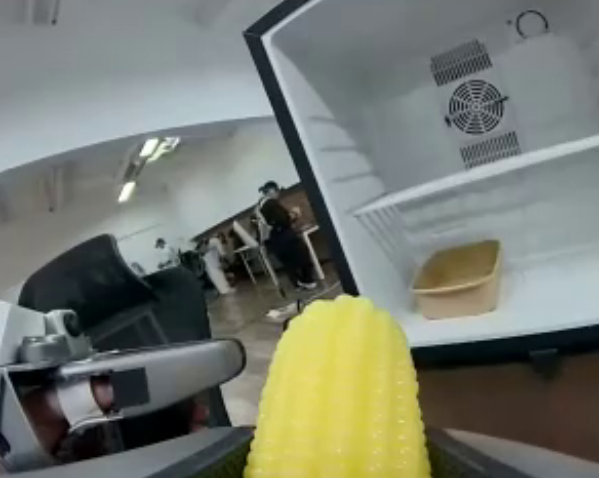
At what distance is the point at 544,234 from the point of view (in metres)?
0.406

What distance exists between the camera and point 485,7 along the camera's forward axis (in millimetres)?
353

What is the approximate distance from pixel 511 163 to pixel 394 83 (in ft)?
0.885

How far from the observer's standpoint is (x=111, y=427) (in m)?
0.152

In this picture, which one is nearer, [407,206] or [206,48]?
[407,206]

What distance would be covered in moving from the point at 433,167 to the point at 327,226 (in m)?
0.239

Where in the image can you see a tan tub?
[456,277]

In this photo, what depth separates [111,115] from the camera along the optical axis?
2.472 m

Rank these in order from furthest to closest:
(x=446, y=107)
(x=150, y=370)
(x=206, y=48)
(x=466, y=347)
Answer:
1. (x=206, y=48)
2. (x=446, y=107)
3. (x=466, y=347)
4. (x=150, y=370)

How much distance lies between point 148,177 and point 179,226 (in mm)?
990

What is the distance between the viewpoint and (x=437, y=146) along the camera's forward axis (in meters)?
0.469

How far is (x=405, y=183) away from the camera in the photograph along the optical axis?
51.1 cm

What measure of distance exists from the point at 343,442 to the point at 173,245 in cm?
539.0

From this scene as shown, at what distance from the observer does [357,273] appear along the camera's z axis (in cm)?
37.7

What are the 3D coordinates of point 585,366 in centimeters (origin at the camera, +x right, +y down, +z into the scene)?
(30.8, 13.4, 23.5)

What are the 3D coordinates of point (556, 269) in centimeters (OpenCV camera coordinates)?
(36.1, 3.7, 34.8)

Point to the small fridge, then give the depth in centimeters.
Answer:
(505,216), 43.8 centimeters

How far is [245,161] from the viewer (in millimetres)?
4915
